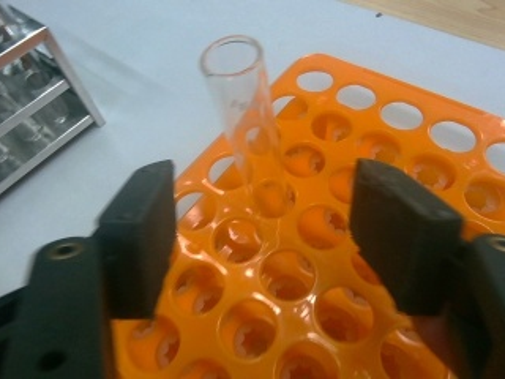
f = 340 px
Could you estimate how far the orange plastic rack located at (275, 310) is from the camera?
About 114 mm
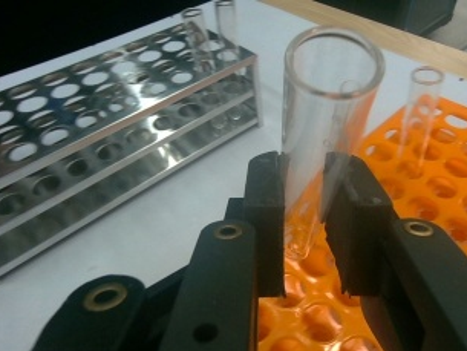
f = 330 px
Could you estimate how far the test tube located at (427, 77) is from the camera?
About 165 mm
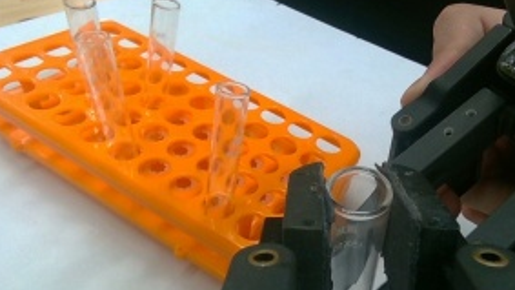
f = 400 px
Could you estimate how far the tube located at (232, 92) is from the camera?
About 175 mm
